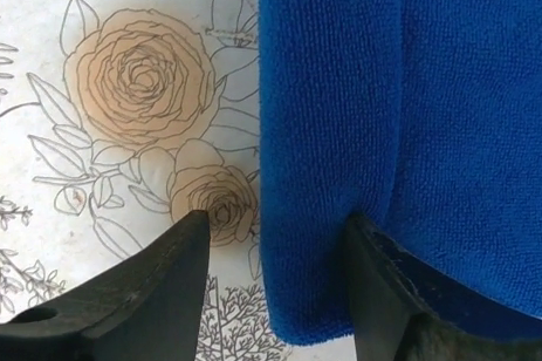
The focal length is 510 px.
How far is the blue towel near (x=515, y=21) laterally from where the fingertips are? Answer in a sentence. The side offset from the fingertips to the blue towel near (x=515, y=21) works out to 0.065 meters right.
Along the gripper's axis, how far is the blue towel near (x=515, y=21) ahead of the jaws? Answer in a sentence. Projected onto the approach axis, the distance from the fingertips to the blue towel near (x=515, y=21) comes to 0.034 meters.
